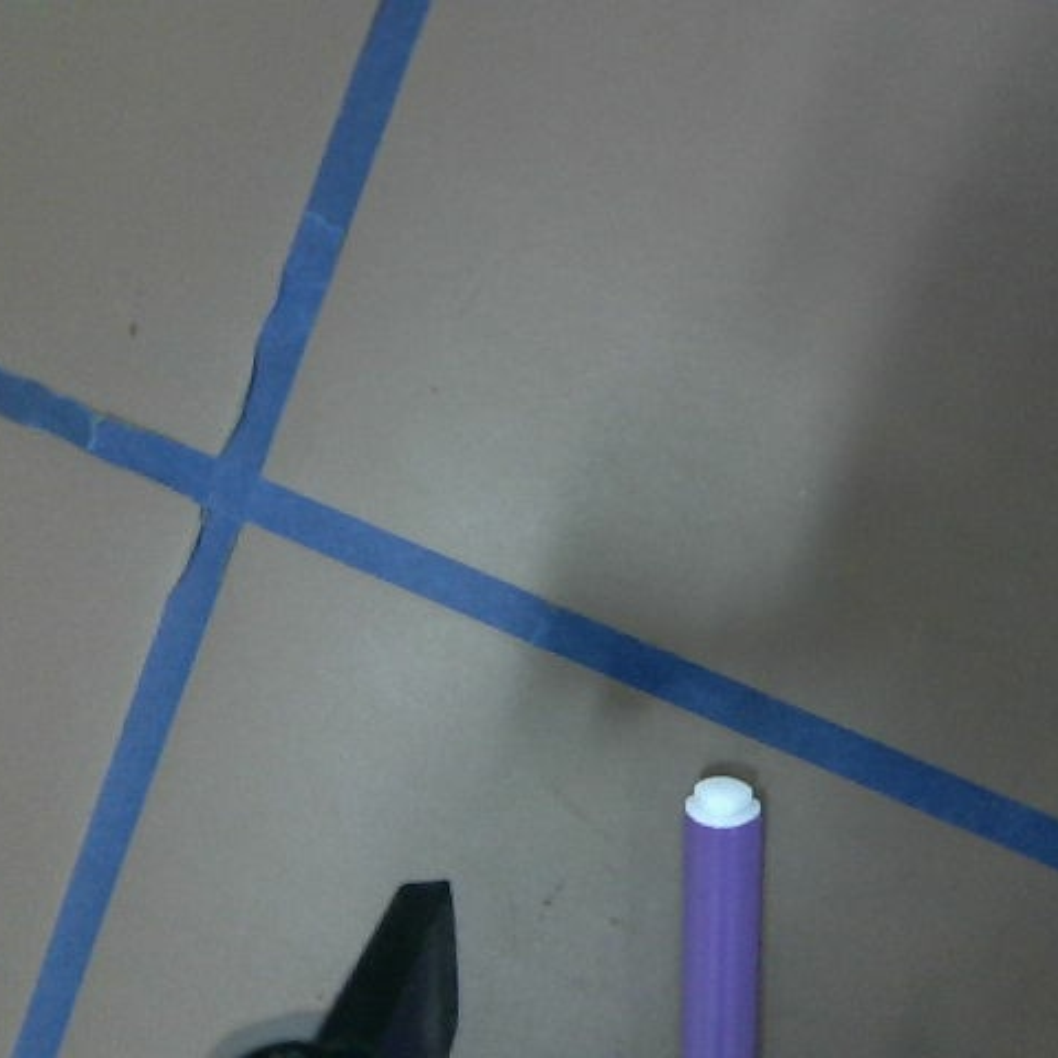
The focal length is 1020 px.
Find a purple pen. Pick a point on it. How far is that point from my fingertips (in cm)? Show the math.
Where the fingertips would meet: at (759, 899), depth ~ 16.0 cm
Purple pen: at (721, 810), depth ~ 20.4 cm
Ahead = object depth - fingertip depth = 20.4 - 16.0 = 4.4 cm
Right of the fingertips ~ -0.4 cm
Down from the fingertips ~ -0.2 cm
Straight-line distance = sqrt(ahead**2 + right**2 + down**2) = sqrt(4.4**2 + (-0.4)**2 + (-0.2)**2) = 4.4 cm
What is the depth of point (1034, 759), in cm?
20.7
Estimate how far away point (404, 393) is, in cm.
20.8
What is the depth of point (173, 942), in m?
0.23
